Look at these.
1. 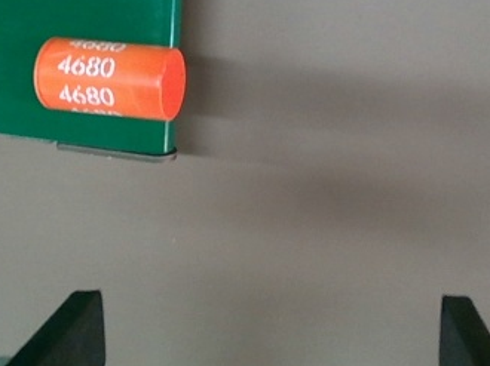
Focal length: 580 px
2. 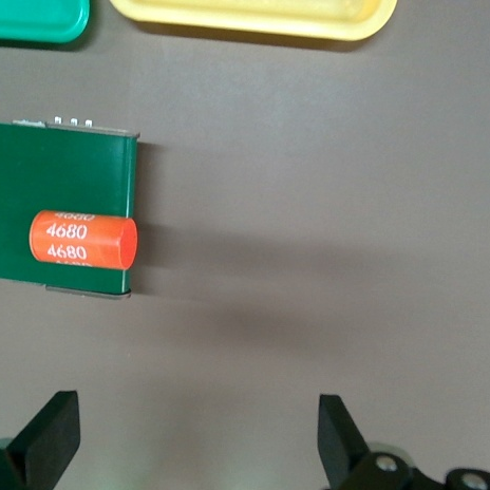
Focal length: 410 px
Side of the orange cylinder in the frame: left.
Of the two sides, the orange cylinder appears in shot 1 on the left.
